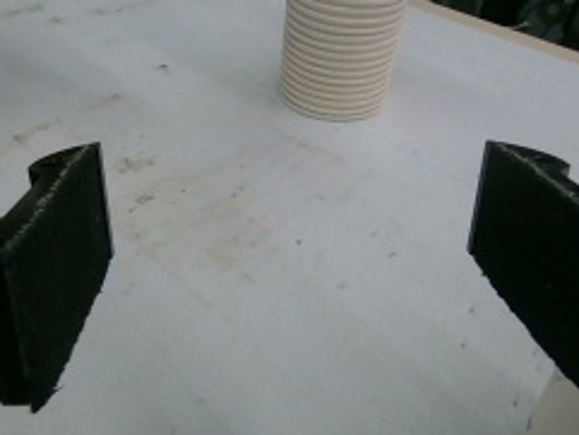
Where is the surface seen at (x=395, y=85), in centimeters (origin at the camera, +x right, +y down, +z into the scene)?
(7.4, -9.4, 37.3)

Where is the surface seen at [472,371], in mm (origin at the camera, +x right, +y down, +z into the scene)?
(70, 60, 210)

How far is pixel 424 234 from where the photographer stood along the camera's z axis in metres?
0.264

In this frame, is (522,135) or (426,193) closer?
(426,193)

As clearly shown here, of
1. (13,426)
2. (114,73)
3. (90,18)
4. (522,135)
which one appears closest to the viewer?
(13,426)

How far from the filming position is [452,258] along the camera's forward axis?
0.253m

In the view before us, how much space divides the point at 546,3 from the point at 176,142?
157.9 centimetres

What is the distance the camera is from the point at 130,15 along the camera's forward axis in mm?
430

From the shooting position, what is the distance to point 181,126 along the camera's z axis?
31.7 cm

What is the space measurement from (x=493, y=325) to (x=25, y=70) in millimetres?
334

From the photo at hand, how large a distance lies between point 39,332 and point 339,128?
0.893ft

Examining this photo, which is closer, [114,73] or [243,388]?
[243,388]

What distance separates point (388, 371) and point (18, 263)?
0.167 metres

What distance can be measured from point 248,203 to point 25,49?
0.783ft

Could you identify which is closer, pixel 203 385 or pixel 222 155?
pixel 203 385

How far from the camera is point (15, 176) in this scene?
270mm

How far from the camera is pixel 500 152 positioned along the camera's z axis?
0.340 feet

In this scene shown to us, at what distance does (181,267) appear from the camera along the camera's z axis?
9.24 inches

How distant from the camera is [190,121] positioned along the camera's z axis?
32.1 centimetres

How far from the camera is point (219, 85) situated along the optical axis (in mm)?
356

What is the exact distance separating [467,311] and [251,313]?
9.3 centimetres

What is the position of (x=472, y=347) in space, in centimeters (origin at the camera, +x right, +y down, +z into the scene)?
(7.3, 5.2, 21.8)

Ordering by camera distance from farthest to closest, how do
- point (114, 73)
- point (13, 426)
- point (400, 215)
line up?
point (114, 73) > point (400, 215) > point (13, 426)
